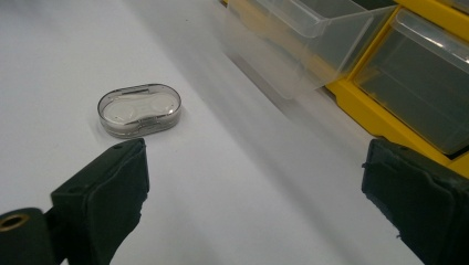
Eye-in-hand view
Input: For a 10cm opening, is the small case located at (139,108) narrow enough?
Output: Yes.
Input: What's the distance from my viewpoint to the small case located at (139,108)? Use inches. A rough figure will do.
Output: 8in from the camera.
